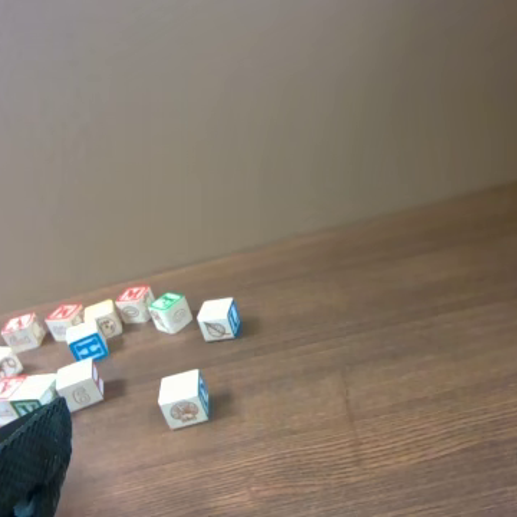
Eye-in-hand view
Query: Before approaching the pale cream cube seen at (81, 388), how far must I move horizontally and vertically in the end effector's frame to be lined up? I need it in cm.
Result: left by 18.5 cm / down by 19.6 cm
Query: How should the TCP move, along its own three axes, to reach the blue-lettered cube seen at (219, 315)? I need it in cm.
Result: left by 7.5 cm / down by 16.4 cm / forward by 30.9 cm
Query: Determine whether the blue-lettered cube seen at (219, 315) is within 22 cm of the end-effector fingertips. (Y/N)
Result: N
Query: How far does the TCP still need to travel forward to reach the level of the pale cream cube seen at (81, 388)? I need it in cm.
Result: 24.1 cm
